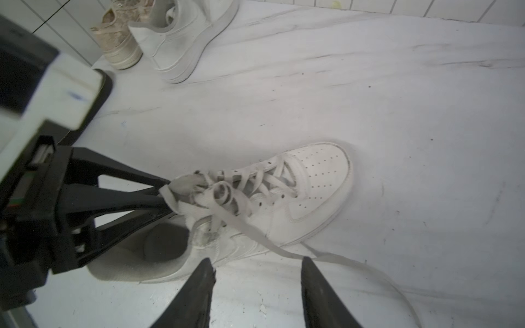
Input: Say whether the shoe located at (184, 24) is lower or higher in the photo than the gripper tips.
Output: higher
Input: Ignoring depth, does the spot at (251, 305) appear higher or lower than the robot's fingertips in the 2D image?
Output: lower
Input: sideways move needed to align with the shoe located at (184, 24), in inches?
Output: left: 5.5 inches
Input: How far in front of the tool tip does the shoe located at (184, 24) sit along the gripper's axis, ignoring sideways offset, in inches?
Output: 14.2 inches
